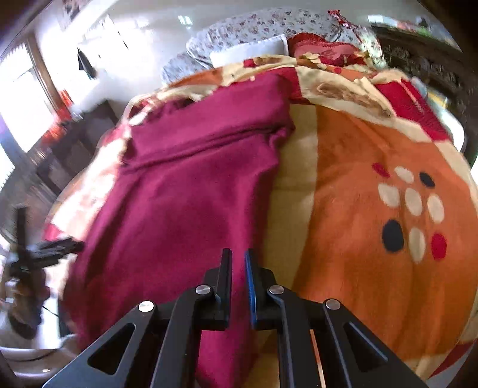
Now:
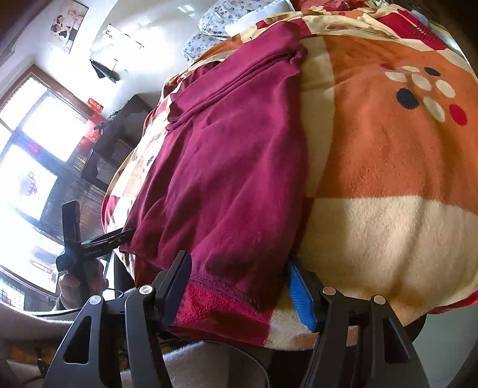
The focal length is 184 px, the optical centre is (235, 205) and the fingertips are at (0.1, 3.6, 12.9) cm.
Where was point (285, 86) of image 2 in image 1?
[255, 186]
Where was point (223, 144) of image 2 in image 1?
[168, 246]
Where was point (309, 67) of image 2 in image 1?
[291, 155]
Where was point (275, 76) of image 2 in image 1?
[247, 159]
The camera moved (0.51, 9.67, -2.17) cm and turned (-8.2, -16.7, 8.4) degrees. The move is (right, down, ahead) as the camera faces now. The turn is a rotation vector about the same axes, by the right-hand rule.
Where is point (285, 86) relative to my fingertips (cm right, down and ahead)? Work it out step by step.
In image 1: (255, 186)
Lens distortion: too large to triangulate
Estimated depth ≈ 18.5 cm
Right of the camera ≈ 6.1 cm
Down from the camera ≈ -14.6 cm
Offset = (right, down, depth) - fingertips = (6.1, -14.6, 18.5) - (0.1, 3.6, 12.9) = (6.0, -18.2, 5.6) cm
Between the fingers? no
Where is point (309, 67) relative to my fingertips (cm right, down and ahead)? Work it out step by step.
In image 1: (291, 155)
Lens distortion: too large to triangulate
Estimated depth ≈ 19.6 cm
Right of the camera ≈ 10.7 cm
Down from the camera ≈ -20.1 cm
Offset = (right, down, depth) - fingertips = (10.7, -20.1, 19.6) - (0.1, 3.6, 12.9) = (10.6, -23.7, 6.7) cm
Between the fingers? no
